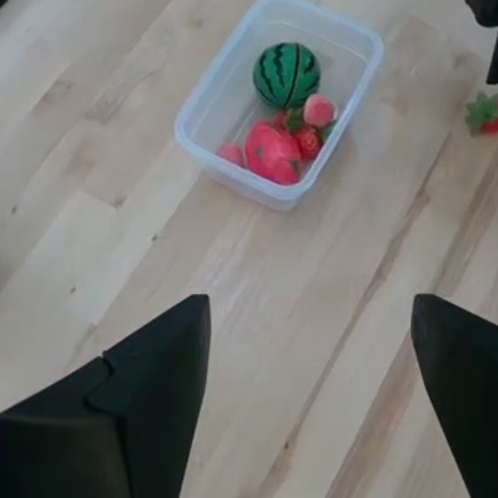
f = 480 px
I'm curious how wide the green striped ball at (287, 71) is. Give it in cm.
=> 6.0
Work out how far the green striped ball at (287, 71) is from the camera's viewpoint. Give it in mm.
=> 422
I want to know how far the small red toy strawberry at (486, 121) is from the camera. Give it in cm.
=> 45.2
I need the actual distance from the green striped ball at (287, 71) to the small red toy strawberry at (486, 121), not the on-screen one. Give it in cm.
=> 19.6
